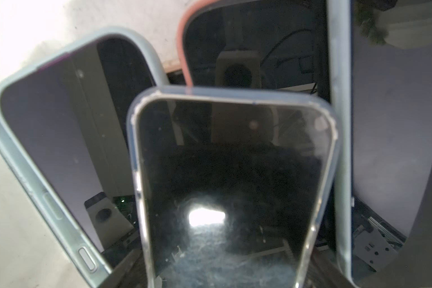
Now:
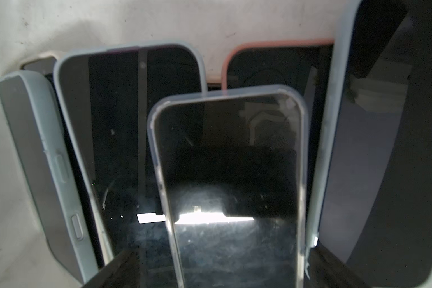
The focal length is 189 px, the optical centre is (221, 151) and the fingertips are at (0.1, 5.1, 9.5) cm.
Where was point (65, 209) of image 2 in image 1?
[69, 244]
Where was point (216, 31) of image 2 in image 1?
[171, 2]
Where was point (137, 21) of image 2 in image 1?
[86, 23]
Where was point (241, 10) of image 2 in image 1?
out of view
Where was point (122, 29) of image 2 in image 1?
[75, 38]
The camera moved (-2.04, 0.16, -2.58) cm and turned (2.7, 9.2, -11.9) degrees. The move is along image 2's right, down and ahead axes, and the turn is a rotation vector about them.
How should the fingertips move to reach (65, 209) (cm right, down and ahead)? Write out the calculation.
Same point in image 1: (69, 244)
Lens distortion: small
Without the rotation = (69, 244) rotated by (-2.7, -9.2, 11.9) degrees = (-15, 229)
Parallax in x = -15 - 65 = -80 px
Pixels from centre = -15 - 221 = -236 px
Depth = (focal length * move right - pixels from centre * move ahead) / parallax = (189 * (-2.04) - (-236) * (-2.58)) / (-80) = (-385.56 - 608.88) / (-80) = -994.44 / (-80) = 12.4 cm
Right of the camera ~ -10.3 cm
Down from the camera ~ 3.6 cm
From the fingertips = (right, down, depth) - fingertips = (-10.3, 3.6, 12.4) - (0.1, 5.1, 9.5) = (-10.4, -1.5, 2.9) cm
Between the fingers? no
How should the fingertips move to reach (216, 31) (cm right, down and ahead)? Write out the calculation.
Same point in image 1: (171, 2)
Lens distortion: small
Without the rotation = (171, 2) rotated by (-2.7, -9.2, 11.9) degrees = (172, 0)
Parallax in x = 172 - 216 = -44 px
Pixels from centre = 172 - 221 = -49 px
Depth = (focal length * move right - pixels from centre * move ahead) / parallax = (189 * (-2.04) - (-49) * (-2.58)) / (-44) = (-385.56 - 126.42) / (-44) = -511.98 / (-44) = 11.6 cm
Right of the camera ~ -0.3 cm
Down from the camera ~ -6.9 cm
From the fingertips = (right, down, depth) - fingertips = (-0.3, -6.9, 11.6) - (0.1, 5.1, 9.5) = (-0.4, -12.0, 2.1) cm
Between the fingers? no
